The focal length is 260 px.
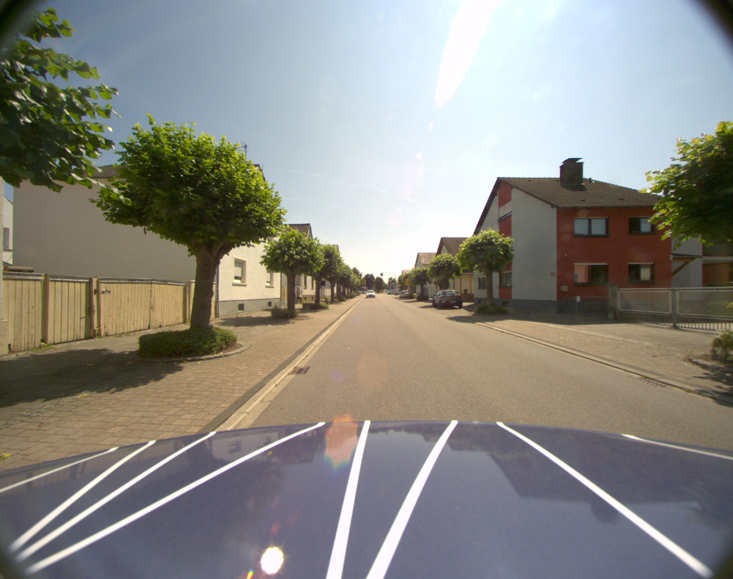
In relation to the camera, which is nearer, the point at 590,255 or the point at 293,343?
the point at 293,343

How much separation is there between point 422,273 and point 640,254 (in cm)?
2303

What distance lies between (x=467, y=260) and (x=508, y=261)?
9.54 ft

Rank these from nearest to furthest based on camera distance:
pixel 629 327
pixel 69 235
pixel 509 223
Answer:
pixel 629 327 → pixel 69 235 → pixel 509 223

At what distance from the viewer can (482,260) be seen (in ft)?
50.5

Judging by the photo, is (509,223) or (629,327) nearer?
(629,327)

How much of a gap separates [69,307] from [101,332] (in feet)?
3.42

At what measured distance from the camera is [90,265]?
12.4m

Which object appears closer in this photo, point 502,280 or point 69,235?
point 69,235

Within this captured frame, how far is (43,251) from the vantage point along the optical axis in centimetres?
1244

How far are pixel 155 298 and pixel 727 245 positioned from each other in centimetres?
1589

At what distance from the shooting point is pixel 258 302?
55.9 ft

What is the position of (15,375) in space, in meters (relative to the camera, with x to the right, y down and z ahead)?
(-6.37, 1.50, 4.65)

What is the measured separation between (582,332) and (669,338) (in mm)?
2076

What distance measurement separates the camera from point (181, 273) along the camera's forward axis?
12369mm

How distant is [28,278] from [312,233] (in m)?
27.5

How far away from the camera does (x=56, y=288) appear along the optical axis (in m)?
6.26

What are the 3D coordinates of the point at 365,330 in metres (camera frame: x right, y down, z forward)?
(-0.10, 1.61, 10.88)

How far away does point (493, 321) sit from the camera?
13.2m

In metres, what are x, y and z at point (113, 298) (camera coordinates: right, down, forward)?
(-7.53, 0.17, 7.63)

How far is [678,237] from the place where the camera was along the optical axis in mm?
5171

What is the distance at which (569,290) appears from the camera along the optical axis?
14.6 meters

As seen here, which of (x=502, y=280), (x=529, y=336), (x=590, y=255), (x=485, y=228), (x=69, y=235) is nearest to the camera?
(x=529, y=336)
